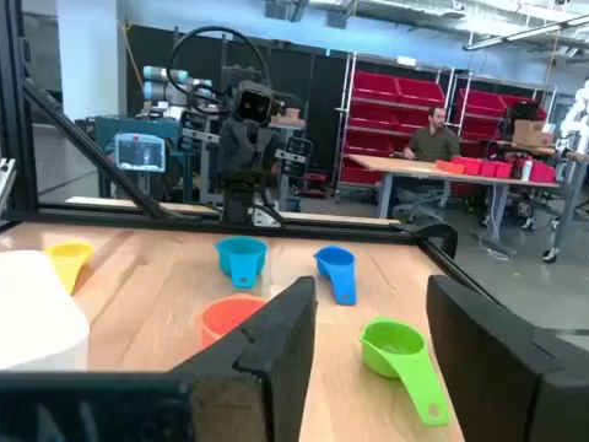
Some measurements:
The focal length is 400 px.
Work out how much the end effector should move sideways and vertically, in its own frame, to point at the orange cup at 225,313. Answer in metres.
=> left 0.123, down 0.180
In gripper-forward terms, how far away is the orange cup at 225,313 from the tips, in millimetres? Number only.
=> 264
